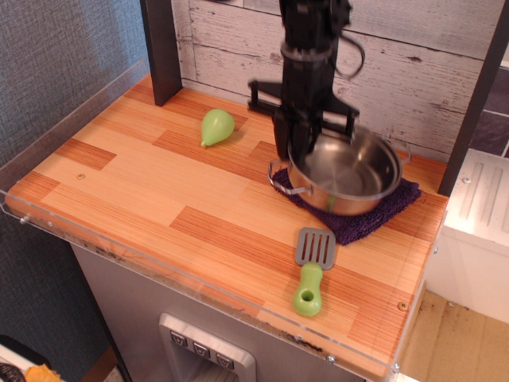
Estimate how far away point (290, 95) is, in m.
0.41
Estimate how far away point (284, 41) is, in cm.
38.9
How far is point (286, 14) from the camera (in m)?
0.38
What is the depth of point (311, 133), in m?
0.41
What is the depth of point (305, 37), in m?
0.37
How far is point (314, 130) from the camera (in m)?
0.42
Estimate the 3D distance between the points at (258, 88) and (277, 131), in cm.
4.2
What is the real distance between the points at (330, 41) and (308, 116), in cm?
6.3
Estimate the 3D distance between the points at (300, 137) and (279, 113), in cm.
2.7
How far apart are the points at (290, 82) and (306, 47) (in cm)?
3.5
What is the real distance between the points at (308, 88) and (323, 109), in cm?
2.1
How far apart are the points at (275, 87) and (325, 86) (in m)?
0.04
